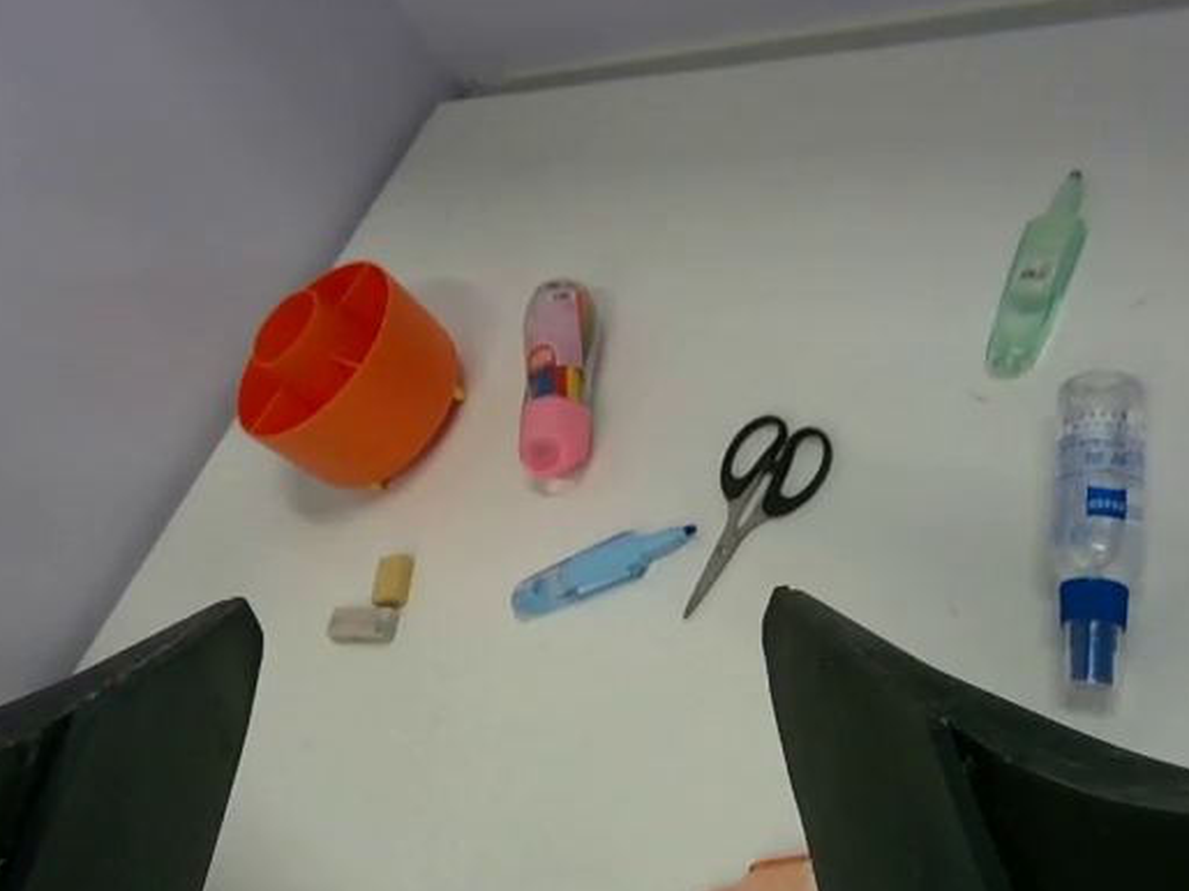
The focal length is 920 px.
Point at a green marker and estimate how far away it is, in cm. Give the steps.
Position in the image: (1049, 252)
Edge pixels: (1012, 265), (1066, 283)
Size in the image = √((1066 - 1012)² + (283 - 265)²) = 57 px
True size ≈ 2.7 cm
Depth = focal length · true size / size in the image = 920 · 2.7 / 57 = 43.6 cm
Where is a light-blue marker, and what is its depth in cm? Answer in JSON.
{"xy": [617, 559], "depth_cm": 49.4}
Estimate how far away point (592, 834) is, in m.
0.436
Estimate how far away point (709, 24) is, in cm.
70.3
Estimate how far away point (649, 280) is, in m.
0.607
